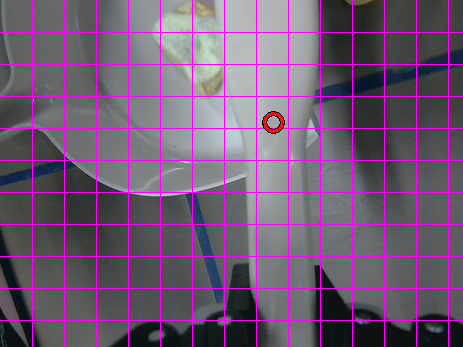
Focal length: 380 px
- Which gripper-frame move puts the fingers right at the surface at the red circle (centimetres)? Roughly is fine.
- Travel 0 centimetres to the left, 7 centimetres up and 2 centimetres back.
